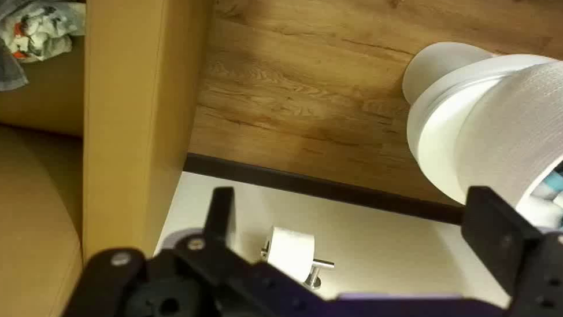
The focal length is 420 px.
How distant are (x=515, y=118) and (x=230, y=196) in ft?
2.384

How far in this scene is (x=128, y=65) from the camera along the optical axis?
0.593 meters

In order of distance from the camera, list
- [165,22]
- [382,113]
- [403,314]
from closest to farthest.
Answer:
[403,314], [165,22], [382,113]

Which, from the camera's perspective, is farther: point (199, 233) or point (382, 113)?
point (382, 113)

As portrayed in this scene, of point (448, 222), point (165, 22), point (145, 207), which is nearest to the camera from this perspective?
point (165, 22)

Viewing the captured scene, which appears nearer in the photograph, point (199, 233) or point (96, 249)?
point (199, 233)

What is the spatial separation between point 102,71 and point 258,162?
91.5cm

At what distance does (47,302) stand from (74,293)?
0.684 metres

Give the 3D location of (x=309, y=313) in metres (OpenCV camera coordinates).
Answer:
(0.005, 0.030, 0.082)

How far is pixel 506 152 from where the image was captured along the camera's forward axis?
27.62 inches

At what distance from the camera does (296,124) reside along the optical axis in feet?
4.655

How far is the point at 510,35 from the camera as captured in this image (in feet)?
4.268

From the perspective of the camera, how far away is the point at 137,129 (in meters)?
0.645

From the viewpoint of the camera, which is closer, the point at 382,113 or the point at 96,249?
the point at 96,249

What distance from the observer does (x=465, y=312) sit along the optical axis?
0.093m

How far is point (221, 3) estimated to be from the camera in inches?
48.14

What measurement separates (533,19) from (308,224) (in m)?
0.905

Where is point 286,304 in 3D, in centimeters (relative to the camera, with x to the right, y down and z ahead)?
(0.1, 2.9, 8.5)

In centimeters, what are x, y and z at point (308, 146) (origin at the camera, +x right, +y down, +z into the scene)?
(9.1, -4.2, 145.8)

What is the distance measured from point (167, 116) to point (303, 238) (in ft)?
1.514

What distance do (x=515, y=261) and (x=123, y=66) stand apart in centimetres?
57.2

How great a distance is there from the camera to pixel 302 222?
1.296 metres

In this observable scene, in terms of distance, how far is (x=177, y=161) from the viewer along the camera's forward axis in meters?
1.115
